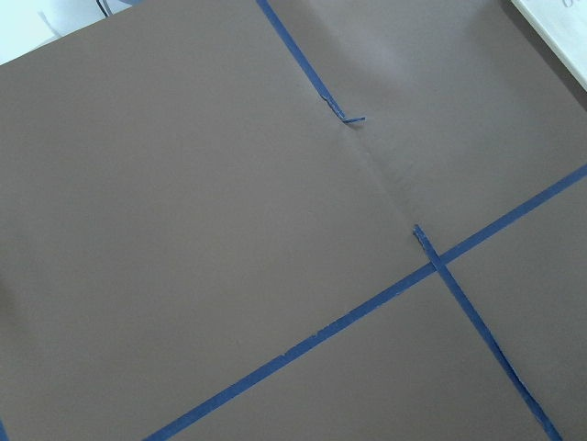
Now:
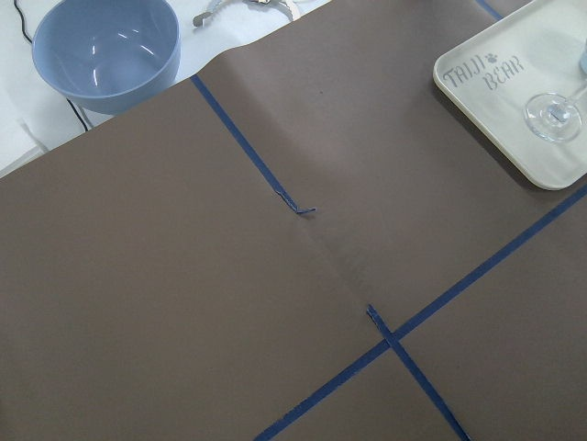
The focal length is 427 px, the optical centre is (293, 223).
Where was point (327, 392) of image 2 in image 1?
[366, 311]
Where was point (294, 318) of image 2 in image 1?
[335, 232]
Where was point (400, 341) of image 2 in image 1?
[447, 265]
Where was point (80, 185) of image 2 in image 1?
[105, 71]
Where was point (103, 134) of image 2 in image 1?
[132, 18]
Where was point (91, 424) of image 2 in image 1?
[111, 324]
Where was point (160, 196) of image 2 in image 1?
[193, 90]
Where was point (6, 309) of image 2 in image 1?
[22, 197]
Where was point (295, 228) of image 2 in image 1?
[341, 137]
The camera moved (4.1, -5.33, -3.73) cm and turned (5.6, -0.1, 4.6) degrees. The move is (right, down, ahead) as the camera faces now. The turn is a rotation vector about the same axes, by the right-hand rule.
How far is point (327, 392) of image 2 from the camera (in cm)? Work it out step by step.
Match in image 1: (366, 311)
Lens distortion: small
With the camera's turn undone = (366, 311) rotated by (-5.6, 0.1, -4.6) degrees = (377, 349)
Shift in x = 377 - 327 = 50 px
Pixels from centre = 377 - 293 = 84 px
Depth = (focal length * move right - pixels from centre * move ahead) / shift = (427 * 4.1 - 84 * (-3.73)) / 50 = (1750.7 - (-313.32)) / 50 = 2064.02 / 50 = 41.3 cm
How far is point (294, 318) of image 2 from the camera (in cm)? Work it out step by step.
Match in image 1: (335, 232)
Lens distortion: small
With the camera's turn undone = (335, 232) rotated by (-5.6, 0.1, -4.6) degrees = (338, 270)
Shift in y = 270 - 318 = -48 px
Pixels from centre = 270 - 223 = 47 px
Depth = (focal length * move down - pixels from centre * move ahead) / shift = (427 * (-5.33) - 47 * (-3.73)) / (-48) = (-2275.91 - (-175.31)) / (-48) = -2100.6 / (-48) = 43.8 cm
